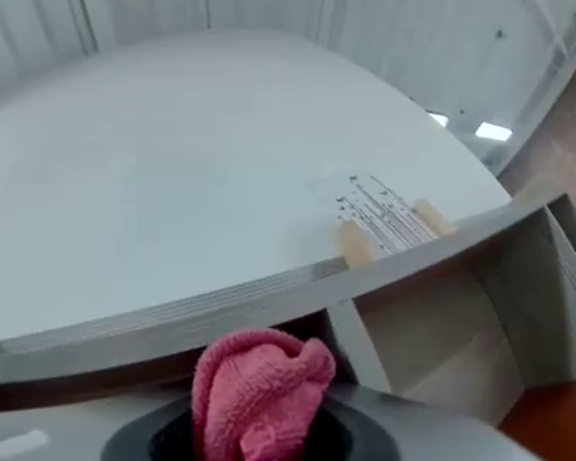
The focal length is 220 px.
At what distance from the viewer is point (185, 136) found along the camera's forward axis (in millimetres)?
357

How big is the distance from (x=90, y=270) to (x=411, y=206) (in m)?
0.364

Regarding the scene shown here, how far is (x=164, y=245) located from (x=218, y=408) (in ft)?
0.690

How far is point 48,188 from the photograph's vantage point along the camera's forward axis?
0.248 metres

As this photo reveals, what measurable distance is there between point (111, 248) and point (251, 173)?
0.211 meters

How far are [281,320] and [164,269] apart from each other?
18.7cm

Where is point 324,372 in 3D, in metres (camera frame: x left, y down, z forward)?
(-0.016, 0.054, 0.078)

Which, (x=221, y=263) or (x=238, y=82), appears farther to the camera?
(x=238, y=82)

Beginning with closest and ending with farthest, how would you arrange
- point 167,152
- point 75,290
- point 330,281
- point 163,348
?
point 163,348 → point 330,281 → point 75,290 → point 167,152

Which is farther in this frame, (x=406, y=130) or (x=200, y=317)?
(x=406, y=130)

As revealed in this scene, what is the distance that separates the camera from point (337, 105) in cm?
52.2

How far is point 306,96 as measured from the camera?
525mm

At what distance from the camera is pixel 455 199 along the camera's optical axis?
38.8 cm

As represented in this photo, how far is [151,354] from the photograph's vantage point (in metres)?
0.060

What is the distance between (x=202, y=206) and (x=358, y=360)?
9.86 inches

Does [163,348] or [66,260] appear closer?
[163,348]

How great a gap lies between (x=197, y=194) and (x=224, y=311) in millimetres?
241

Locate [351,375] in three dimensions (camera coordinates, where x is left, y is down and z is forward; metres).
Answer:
(-0.025, 0.052, 0.072)

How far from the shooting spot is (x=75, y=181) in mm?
265

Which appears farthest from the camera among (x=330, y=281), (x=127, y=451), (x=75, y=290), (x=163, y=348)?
(x=75, y=290)

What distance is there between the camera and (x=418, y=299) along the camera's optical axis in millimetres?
245

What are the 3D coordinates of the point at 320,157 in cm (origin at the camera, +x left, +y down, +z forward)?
(-5.4, -12.1, 37.1)

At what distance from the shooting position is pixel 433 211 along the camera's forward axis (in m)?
0.220
